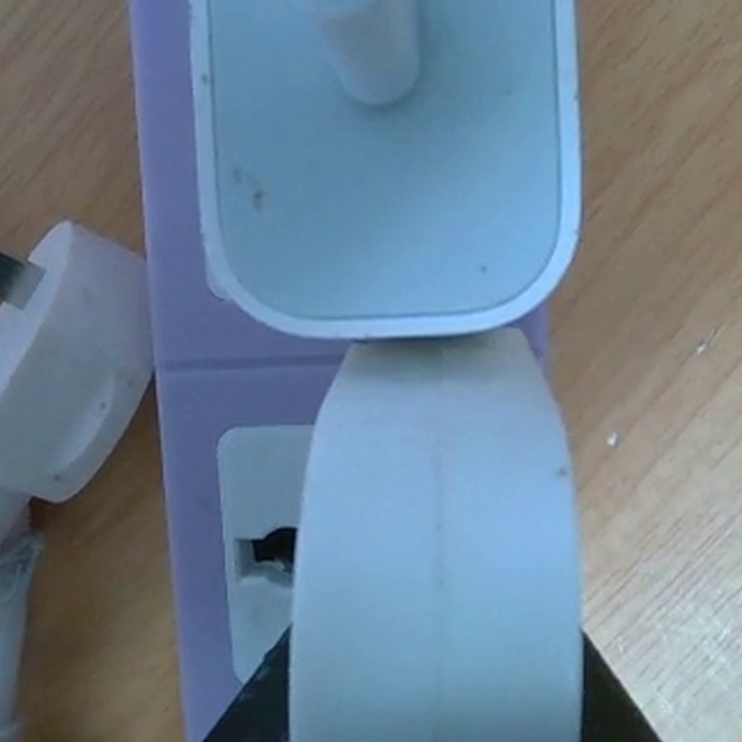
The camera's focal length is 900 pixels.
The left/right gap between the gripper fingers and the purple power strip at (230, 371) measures 0.024m left.
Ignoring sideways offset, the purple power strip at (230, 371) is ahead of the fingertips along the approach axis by 0.022m.
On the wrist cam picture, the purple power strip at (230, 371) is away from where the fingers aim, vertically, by 0.023m up.
